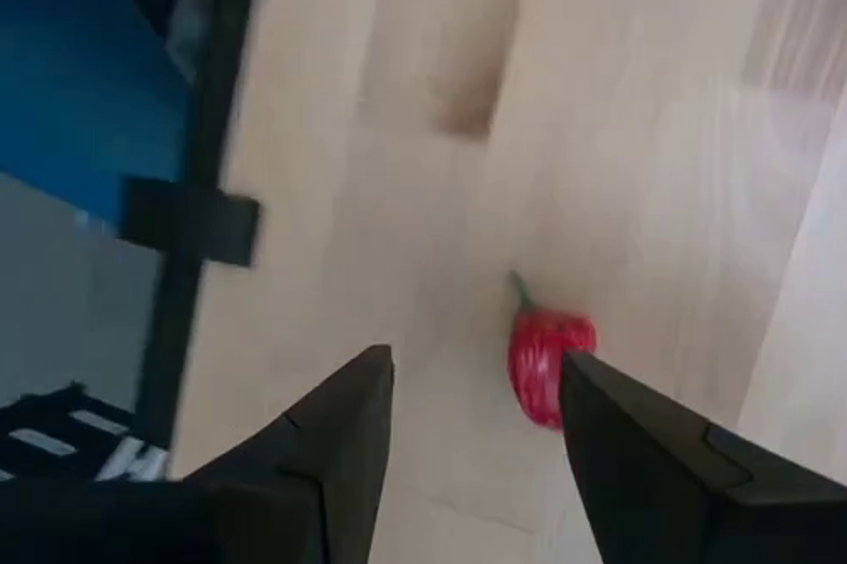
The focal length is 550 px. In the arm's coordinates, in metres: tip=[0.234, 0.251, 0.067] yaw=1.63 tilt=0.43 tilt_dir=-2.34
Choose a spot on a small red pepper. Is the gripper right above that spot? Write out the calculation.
Small red pepper: pixel (549, 332)
Where the gripper would land: (519, 329)
Error right in the image ≈ 0.009 m
Error up in the image ≈ 0.000 m
Image right, in the arm's axes = (cos(yaw), sin(yaw)) = (cos(1.63), sin(1.63)) = (-0.059, 0.998)
Image up, in the arm's axes = (-sin(yaw), cos(yaw)) = (-0.998, -0.059)
Move = error right × image right + error up × image up = 0.009 × (-0.059, 0.998) + 0.000 × (-0.998, -0.059) = (-0.001, 0.009) m
New position = tip + move = (0.234, 0.251) + (-0.001, 0.009) = (0.233, 0.260) m
Distance to move = √((-0.001)² + 0.009²) = 0.009 m
Lined up (within 0.02 m)? 0.009 < 0.02, so yes
